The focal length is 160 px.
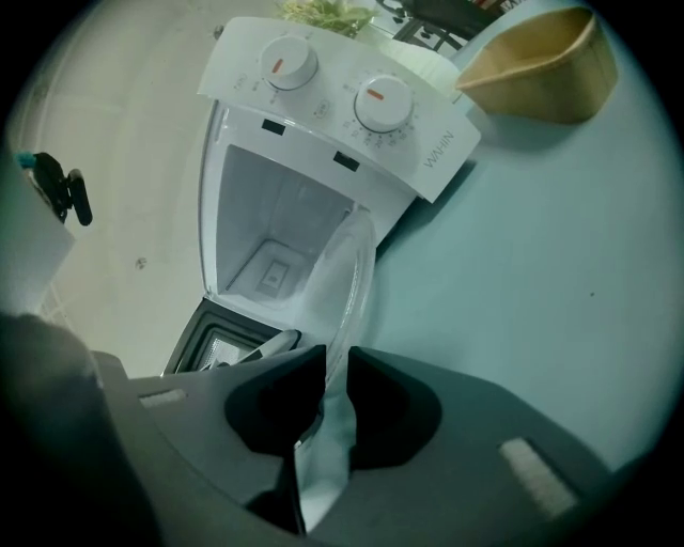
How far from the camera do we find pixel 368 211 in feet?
0.554

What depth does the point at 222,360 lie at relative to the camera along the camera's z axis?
237mm

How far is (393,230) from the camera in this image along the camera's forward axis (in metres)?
0.213

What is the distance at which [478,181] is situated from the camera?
0.104 meters

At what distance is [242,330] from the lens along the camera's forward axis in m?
0.273

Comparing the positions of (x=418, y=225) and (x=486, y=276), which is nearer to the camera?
(x=486, y=276)

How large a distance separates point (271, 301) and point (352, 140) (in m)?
0.351

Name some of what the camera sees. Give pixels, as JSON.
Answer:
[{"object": "plate", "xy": [347, 272]}, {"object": "control panel", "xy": [358, 107]}]

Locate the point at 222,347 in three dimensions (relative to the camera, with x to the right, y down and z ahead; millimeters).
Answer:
(-221, 146, 248)

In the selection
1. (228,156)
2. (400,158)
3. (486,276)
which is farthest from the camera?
(228,156)

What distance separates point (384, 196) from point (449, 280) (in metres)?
0.103

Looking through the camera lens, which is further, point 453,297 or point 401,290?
point 401,290

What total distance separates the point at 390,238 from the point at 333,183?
0.106m

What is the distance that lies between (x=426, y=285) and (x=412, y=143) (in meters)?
0.114

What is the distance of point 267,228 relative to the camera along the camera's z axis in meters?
0.446

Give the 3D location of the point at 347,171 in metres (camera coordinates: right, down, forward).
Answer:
(0.007, -0.095, 0.142)

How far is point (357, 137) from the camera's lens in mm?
100

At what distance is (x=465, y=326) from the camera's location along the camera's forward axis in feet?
0.271
